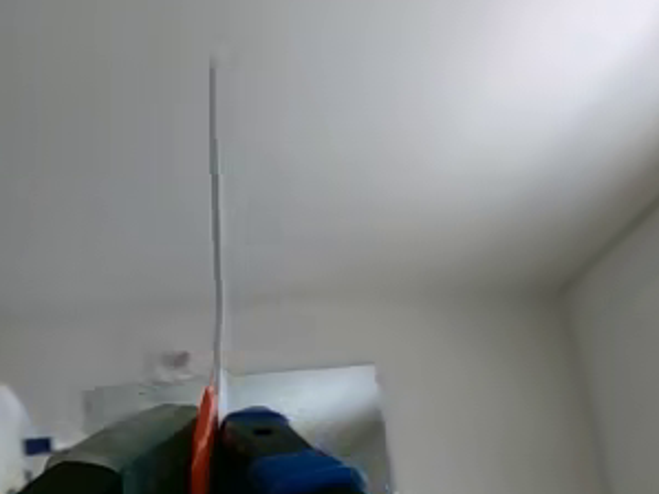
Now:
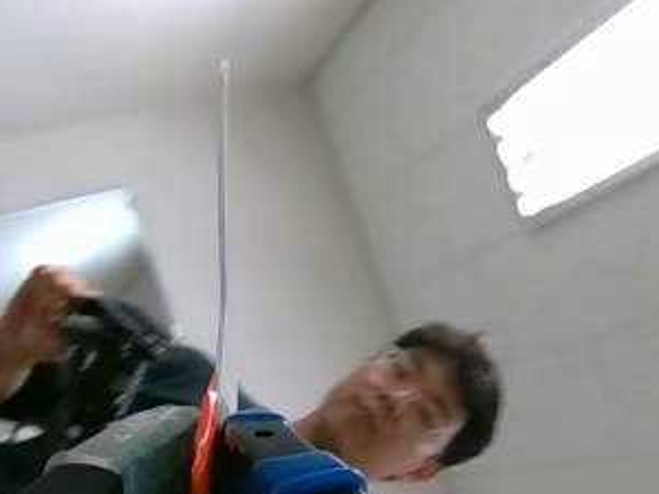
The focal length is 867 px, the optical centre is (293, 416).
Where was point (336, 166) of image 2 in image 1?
[582, 371]
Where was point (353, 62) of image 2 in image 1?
[614, 278]
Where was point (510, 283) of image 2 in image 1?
out of view
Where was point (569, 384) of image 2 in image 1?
out of view
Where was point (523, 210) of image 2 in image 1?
out of view
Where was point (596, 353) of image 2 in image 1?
out of view
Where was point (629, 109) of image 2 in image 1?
out of view
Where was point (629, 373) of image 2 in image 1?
out of view
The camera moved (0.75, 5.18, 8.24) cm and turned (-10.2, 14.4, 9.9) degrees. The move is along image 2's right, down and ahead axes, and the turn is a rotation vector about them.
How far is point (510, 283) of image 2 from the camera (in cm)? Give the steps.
Same point in image 1: out of view, so can't triangulate
Depth by eye ≈ 211.5 cm
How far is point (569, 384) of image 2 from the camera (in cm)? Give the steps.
Same point in image 1: out of view, so can't triangulate
Depth by eye ≈ 205.2 cm
